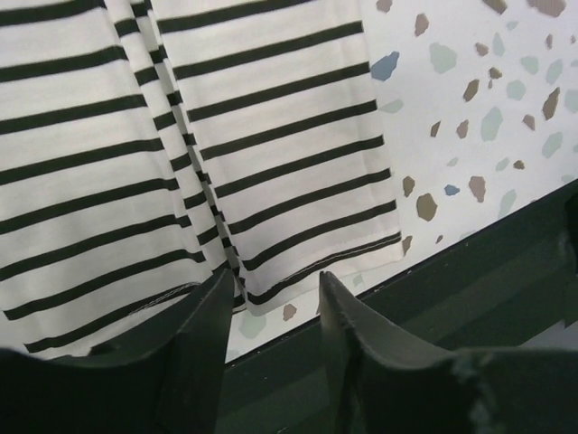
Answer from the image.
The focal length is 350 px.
- what's the side-to-side gap from the fingers to the striped cloth seen at column 185, row 139
(in centimeters) Number only. Positive means right.
= -4.4
- fingertips to the striped cloth seen at column 185, row 139, forward component along the gripper's axis only? (in centimeters) Number only.
= 6.1
